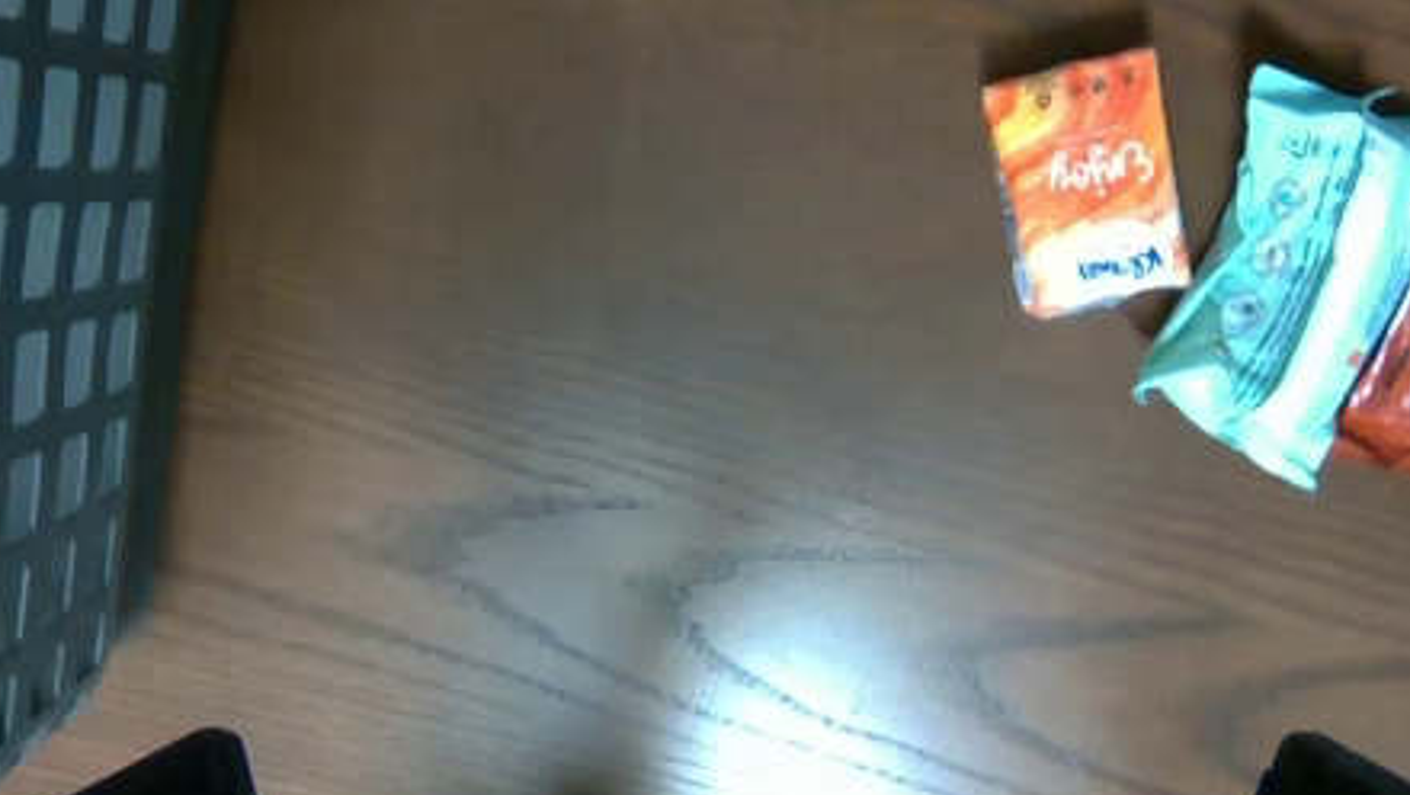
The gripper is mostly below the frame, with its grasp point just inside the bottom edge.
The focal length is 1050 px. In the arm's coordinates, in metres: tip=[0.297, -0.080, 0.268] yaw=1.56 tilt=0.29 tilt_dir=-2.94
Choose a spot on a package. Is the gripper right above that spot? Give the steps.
Package: at (1075, 117)
Where the gripper would land: (798, 382)
Error right in the image ≈ 0.083 m
Error up in the image ≈ 0.088 m
Image right, in the arm's axes = (cos(yaw), sin(yaw)) = (cos(1.56), sin(1.56)) = (0.011, 1.000)
Image up, in the arm's axes = (-sin(yaw), cos(yaw)) = (-1.000, 0.011)
Move = error right × image right + error up × image up = 0.083 × (0.011, 1.000) + 0.088 × (-1.000, 0.011) = (-0.087, 0.084) m
Goal = tip + move = (0.297, -0.080) + (-0.087, 0.084) = (0.210, 0.004) m
Length of the move = √((-0.087)² + 0.084²) = 0.121 m
Lined up (within 0.02 m)? 0.121 ≥ 0.02, so no
